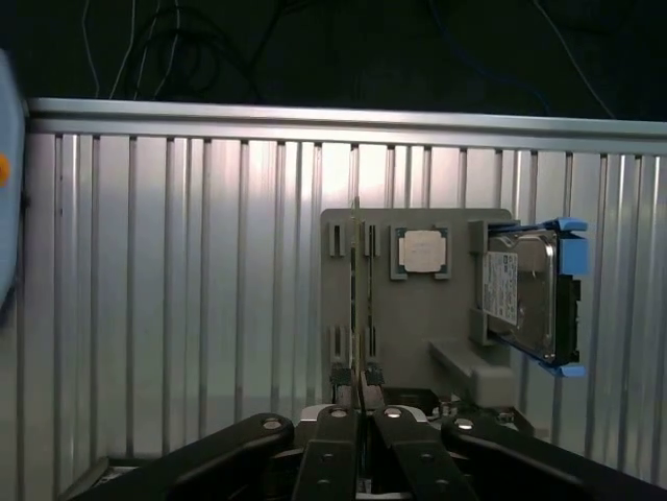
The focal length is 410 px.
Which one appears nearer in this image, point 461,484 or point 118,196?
point 461,484

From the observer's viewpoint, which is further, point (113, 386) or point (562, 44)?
point (562, 44)

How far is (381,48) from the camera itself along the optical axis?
1275 millimetres

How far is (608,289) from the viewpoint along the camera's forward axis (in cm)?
46.2

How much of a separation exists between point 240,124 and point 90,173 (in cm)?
17.1

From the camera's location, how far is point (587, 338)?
0.462 m

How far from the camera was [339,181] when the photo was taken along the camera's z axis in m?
0.449

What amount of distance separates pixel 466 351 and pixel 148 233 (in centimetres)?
35.8

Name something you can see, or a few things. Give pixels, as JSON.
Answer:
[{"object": "ram", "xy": [354, 293]}]

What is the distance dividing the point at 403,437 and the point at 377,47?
1373 mm

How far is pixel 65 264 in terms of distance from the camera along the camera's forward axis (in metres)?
0.443

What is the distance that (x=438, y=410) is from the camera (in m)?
0.379

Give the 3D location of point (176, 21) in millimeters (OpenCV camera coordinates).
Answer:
(-487, -732, 1270)

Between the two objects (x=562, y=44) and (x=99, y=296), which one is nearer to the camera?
(x=99, y=296)

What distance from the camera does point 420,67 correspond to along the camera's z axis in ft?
4.206

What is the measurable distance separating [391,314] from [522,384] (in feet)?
0.568

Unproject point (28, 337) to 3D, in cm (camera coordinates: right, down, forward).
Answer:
(-33.2, 8.9, 44.3)

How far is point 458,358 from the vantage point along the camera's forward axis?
0.379 meters
